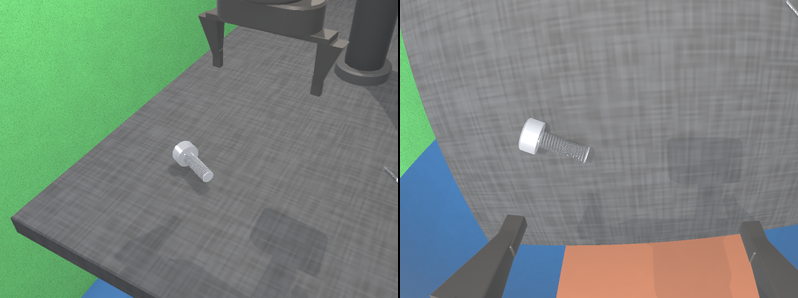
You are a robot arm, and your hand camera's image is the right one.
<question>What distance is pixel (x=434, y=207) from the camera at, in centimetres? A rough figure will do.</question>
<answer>Maybe 167 cm.</answer>
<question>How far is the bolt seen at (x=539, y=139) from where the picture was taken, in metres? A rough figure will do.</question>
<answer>0.25 m from the camera.</answer>
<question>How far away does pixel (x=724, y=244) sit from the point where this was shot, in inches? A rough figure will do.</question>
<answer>It's 27 in away.</answer>
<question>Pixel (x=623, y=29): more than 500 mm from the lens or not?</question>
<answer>no</answer>
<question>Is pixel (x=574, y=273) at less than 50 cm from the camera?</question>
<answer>no</answer>
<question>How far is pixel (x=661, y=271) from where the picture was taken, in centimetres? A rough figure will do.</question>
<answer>Pixel (x=661, y=271) sits about 66 cm away.</answer>
